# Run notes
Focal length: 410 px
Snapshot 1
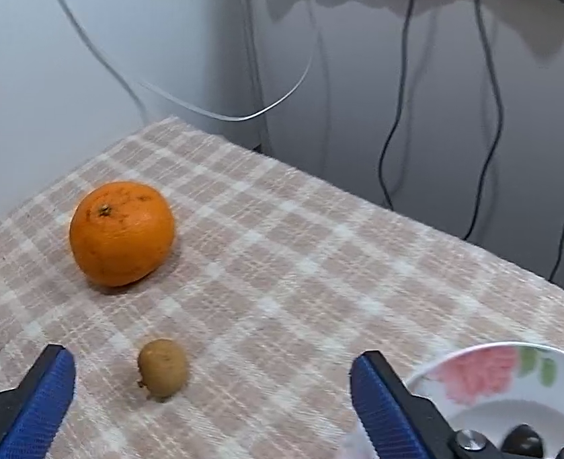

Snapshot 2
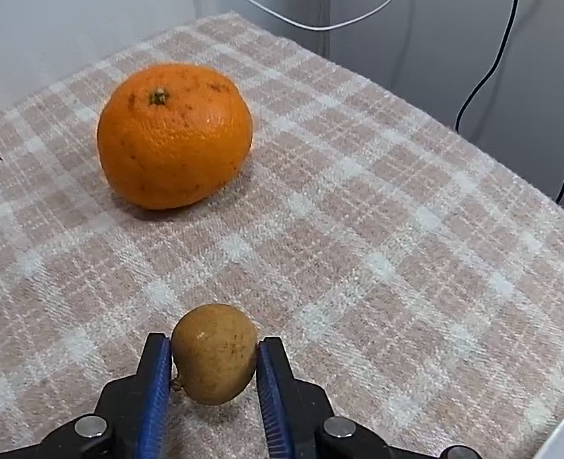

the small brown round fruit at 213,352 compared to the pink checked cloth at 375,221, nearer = small brown round fruit
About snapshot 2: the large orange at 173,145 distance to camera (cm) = 15.7
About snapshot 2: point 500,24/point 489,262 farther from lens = point 500,24
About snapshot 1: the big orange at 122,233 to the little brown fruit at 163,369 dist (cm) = 8.7
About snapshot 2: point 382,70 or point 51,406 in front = point 51,406
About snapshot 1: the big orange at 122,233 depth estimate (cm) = 23.4
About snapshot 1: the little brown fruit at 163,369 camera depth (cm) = 19.4
